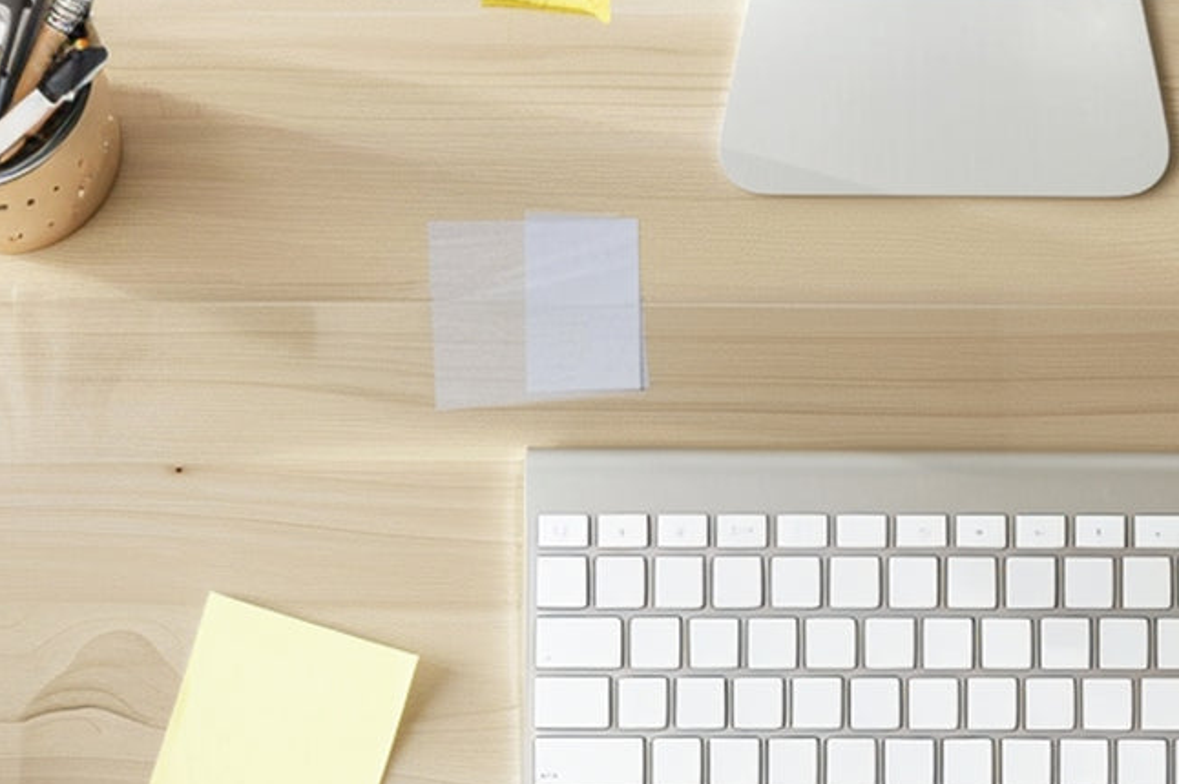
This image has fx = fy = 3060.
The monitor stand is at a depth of 110.6 cm.
